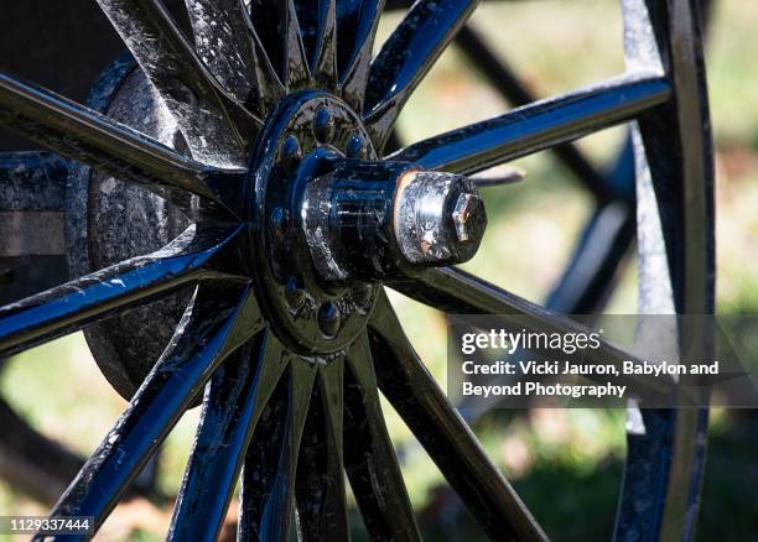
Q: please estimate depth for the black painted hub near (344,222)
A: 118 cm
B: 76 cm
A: A
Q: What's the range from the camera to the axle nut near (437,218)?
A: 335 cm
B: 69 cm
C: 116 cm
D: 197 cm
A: C
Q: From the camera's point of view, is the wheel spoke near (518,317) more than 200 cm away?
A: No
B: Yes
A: A
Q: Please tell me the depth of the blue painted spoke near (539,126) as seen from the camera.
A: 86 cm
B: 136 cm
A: B
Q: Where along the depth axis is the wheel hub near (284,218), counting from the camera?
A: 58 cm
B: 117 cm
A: B
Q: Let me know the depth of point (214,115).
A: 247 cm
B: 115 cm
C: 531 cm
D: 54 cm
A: B
